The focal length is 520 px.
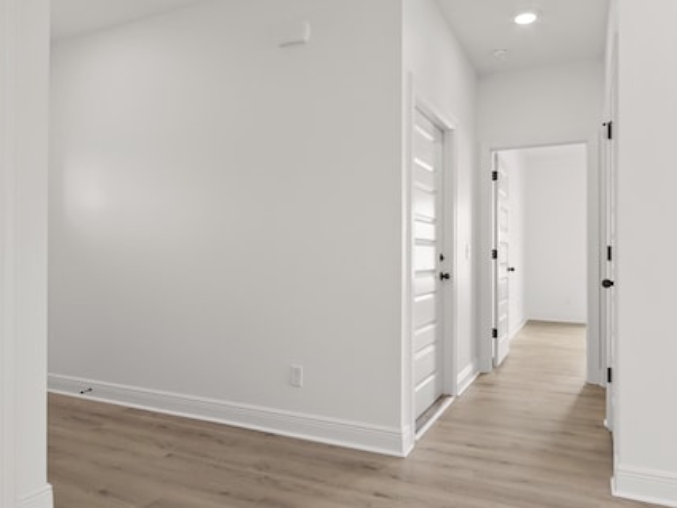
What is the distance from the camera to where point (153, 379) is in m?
3.75

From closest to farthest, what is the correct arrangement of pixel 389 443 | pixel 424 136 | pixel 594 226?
pixel 389 443, pixel 424 136, pixel 594 226

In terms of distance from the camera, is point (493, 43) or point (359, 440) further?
point (493, 43)

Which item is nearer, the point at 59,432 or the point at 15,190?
the point at 15,190

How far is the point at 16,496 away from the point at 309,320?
1.60m

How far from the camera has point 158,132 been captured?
3770mm

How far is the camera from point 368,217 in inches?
116

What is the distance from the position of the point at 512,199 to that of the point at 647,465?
5184 mm

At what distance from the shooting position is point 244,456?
283 centimetres

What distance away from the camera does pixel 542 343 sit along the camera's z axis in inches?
254

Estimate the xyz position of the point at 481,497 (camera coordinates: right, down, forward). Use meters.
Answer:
(0.66, 1.11, 2.31)

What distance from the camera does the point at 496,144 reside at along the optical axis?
477cm

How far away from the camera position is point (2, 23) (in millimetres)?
2054

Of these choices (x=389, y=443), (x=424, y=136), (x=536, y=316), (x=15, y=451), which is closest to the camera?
(x=15, y=451)

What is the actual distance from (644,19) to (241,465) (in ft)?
9.53

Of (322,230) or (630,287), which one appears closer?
(630,287)

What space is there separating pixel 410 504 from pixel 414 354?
1.01 m

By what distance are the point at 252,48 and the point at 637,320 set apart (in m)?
2.71

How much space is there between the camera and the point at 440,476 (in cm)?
253

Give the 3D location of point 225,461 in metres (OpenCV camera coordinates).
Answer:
(-0.60, 1.10, 2.77)

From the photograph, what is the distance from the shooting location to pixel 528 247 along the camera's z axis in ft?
28.8

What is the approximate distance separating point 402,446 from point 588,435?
124 centimetres

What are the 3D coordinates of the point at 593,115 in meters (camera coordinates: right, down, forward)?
(2.24, -1.22, 4.43)
